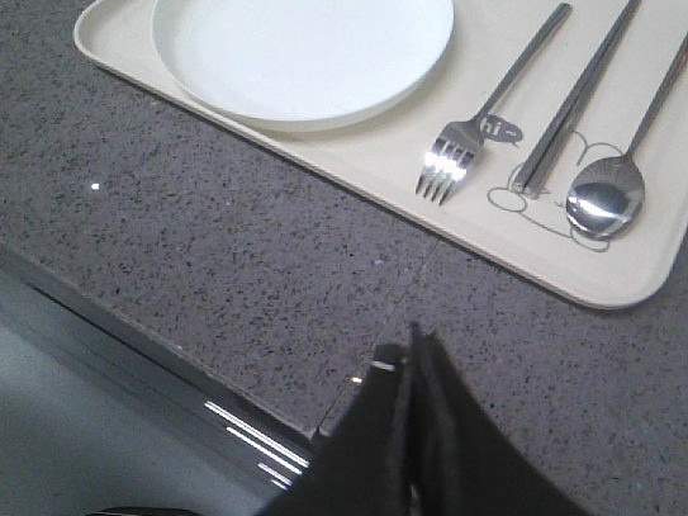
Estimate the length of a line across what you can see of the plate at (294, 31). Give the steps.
True span ≈ 18.1 cm
Edge pixels: (152, 30), (450, 30)
Span in the image = 450 − 152 = 298 px
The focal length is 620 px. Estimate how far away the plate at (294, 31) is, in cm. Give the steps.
Depth = focal length × true span / span in the image = 620 × 18.1 / 298 = 37.7 cm
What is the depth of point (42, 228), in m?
0.32
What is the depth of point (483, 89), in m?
0.38
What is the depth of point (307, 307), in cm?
30.1
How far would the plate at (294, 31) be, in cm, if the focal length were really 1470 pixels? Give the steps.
Depth = focal length × true span / span in the image = 1470 × 18.1 / 298 = 89.3 cm
